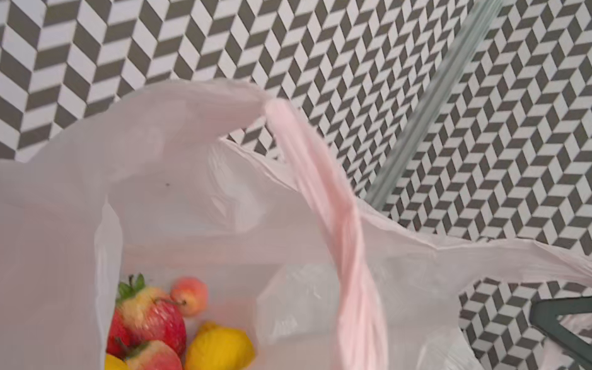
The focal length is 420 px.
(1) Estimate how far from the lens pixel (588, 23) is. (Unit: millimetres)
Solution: 616 mm
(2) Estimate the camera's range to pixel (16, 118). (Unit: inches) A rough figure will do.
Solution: 16 in
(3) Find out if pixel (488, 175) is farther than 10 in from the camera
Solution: Yes
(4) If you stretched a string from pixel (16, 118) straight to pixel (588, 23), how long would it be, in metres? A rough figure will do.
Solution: 0.76 m
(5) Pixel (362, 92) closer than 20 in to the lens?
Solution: No
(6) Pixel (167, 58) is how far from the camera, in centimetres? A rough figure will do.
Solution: 46 cm
